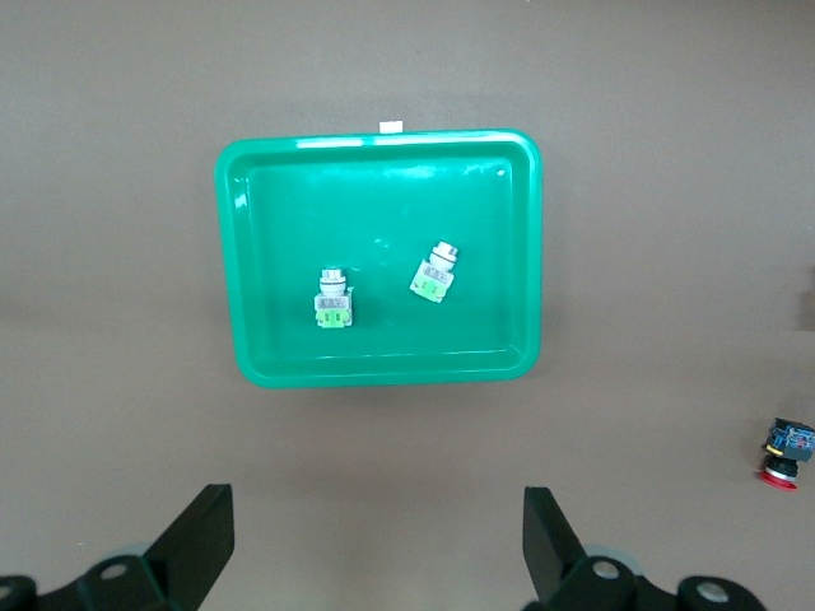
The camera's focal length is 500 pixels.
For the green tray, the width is 330mm.
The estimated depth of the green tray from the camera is 531mm.
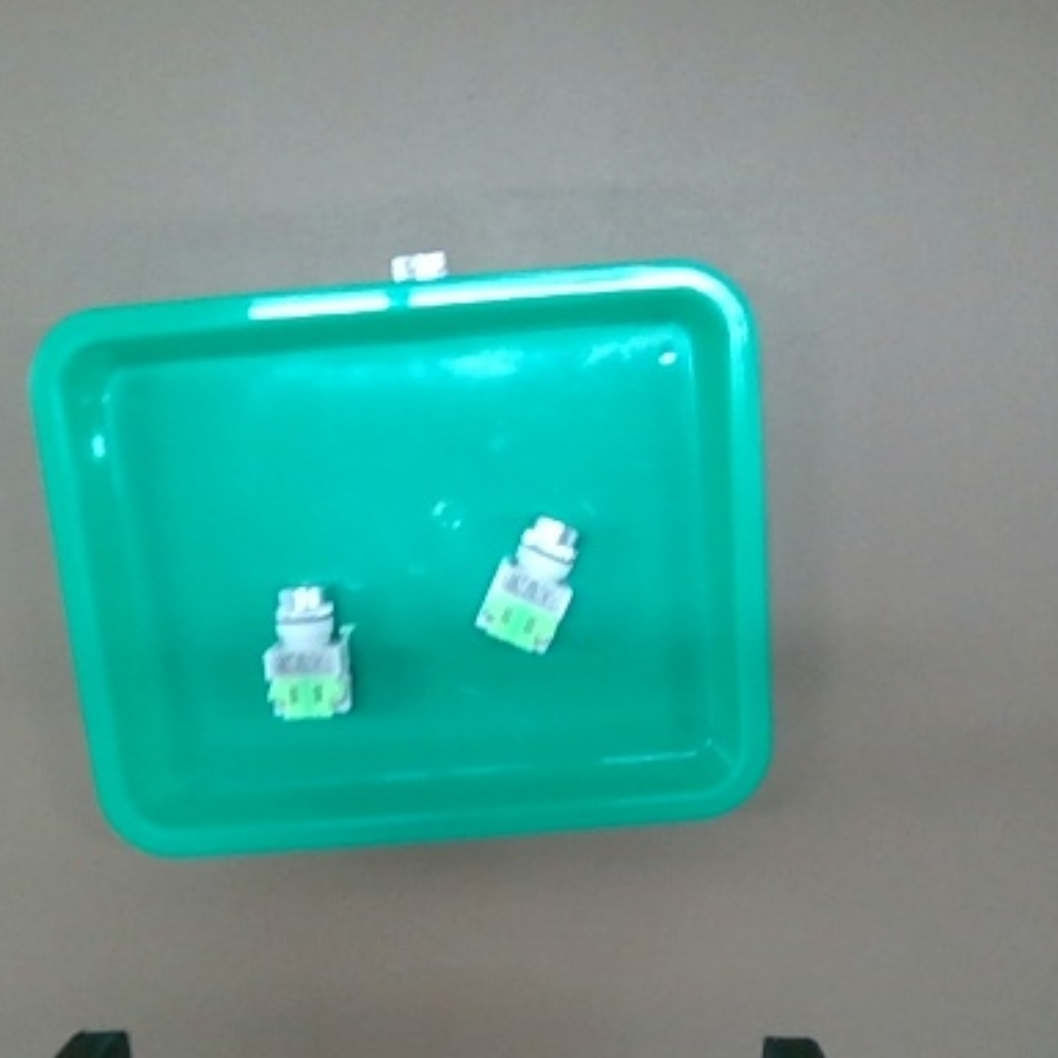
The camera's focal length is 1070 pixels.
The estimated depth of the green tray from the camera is 517mm.
